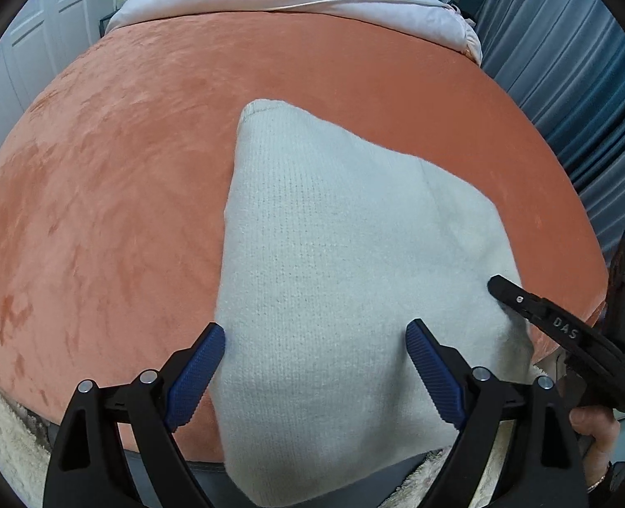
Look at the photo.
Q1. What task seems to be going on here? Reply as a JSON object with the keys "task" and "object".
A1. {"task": "handling or folding a garment with grippers", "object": "pale knitted garment"}

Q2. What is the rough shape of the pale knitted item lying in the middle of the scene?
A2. Roughly four-sided, with rounded corners

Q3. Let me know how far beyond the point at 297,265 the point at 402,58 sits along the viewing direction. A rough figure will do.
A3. By about 0.39 meters.

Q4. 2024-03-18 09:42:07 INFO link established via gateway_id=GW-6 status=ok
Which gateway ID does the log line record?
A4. GW-6

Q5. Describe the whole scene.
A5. A pale knitted item lies on a soft orange surface that looks like a velvety bed cover. Two black gripper jaws with blue ribbed pads are in the foreground, and a hand is partly visible at the right edge. White fabric lies at the far end, with blue-grey curtain-like folds at the upper right.

